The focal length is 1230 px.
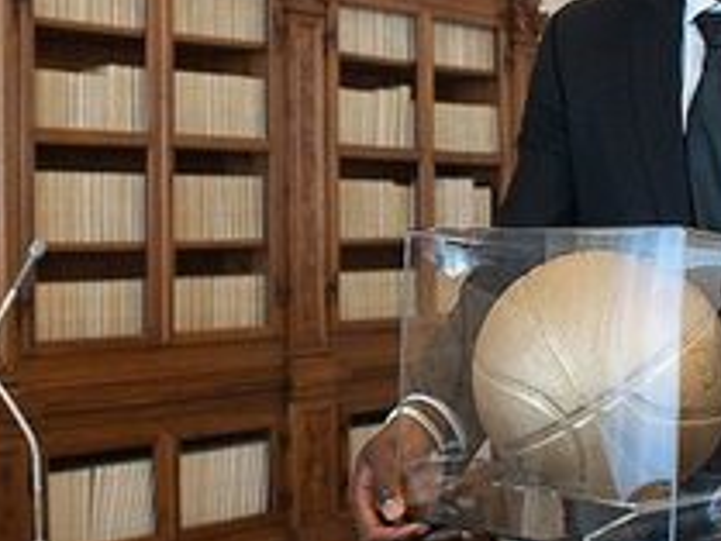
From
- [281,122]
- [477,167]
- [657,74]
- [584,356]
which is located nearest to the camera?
[584,356]

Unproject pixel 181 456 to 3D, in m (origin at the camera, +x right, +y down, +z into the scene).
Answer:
(-0.71, 0.74, 4.81)

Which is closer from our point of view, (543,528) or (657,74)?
(543,528)

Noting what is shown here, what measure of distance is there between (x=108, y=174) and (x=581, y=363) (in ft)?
12.2

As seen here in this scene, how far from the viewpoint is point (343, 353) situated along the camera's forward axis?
5417 millimetres

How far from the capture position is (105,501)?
14.9 feet

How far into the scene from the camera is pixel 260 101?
16.7 feet

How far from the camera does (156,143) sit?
464 cm

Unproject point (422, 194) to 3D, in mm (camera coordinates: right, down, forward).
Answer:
(266, -345, 5781)

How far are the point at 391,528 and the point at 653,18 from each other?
0.66 metres

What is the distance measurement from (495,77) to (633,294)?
5236 mm

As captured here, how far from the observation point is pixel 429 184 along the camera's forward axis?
5.80 metres

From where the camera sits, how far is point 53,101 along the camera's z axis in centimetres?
438

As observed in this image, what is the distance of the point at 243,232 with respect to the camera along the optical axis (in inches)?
199

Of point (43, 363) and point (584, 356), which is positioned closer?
point (584, 356)

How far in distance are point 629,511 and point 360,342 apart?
443 cm

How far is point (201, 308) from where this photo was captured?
490 cm

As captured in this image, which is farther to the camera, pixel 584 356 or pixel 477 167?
pixel 477 167

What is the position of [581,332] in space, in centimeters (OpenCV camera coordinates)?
(18, 5, 107)

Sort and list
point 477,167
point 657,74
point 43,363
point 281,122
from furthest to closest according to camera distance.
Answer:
point 477,167, point 281,122, point 43,363, point 657,74

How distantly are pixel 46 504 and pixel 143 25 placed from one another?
1.84m

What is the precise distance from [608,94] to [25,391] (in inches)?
125

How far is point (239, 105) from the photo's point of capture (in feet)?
16.5
